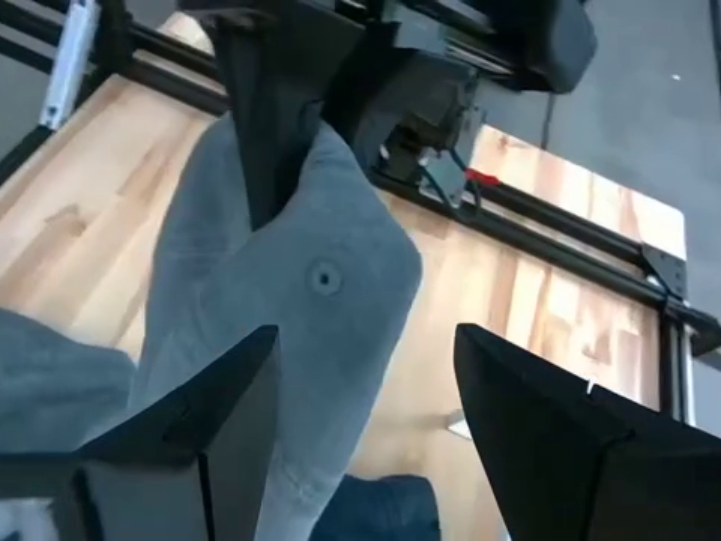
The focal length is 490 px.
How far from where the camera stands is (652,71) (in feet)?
8.567

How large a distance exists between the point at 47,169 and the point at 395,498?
467 millimetres

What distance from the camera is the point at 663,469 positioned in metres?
0.052

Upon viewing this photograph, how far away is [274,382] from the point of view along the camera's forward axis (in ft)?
0.307

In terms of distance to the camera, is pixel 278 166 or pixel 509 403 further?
pixel 278 166

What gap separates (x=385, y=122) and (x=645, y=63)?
3079mm

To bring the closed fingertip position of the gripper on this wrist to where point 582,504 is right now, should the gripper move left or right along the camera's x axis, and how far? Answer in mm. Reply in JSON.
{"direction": "right", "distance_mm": 25}

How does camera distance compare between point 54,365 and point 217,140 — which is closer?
point 217,140

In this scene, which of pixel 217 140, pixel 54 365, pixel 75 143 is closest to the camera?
pixel 217 140

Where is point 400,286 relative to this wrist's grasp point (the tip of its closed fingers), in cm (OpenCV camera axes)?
(0.6, -1.4, 1.8)

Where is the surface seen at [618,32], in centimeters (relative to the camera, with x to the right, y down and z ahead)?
(141.0, -130.7, 272.9)

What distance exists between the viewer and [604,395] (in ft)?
0.242

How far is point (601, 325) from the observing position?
1.925 feet

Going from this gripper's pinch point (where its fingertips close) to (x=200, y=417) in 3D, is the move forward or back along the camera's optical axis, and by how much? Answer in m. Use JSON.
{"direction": "back", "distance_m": 0.046}

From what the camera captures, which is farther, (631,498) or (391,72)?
(391,72)

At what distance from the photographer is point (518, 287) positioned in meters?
0.581

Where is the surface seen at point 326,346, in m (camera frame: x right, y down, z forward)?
(-0.008, 0.019, 0.120)

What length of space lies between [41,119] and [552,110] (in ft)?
7.048

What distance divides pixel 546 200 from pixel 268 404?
63.5 cm

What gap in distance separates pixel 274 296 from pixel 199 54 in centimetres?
57.7

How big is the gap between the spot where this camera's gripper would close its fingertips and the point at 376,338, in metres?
0.012

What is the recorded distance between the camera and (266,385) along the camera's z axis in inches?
3.44

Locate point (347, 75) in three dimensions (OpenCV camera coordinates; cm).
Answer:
(-0.4, -6.1, 15.1)

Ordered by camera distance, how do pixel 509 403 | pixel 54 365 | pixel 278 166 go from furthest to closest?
1. pixel 54 365
2. pixel 278 166
3. pixel 509 403

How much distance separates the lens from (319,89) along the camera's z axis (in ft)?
0.449

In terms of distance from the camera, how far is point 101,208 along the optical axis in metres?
0.485

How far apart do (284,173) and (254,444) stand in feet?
0.281
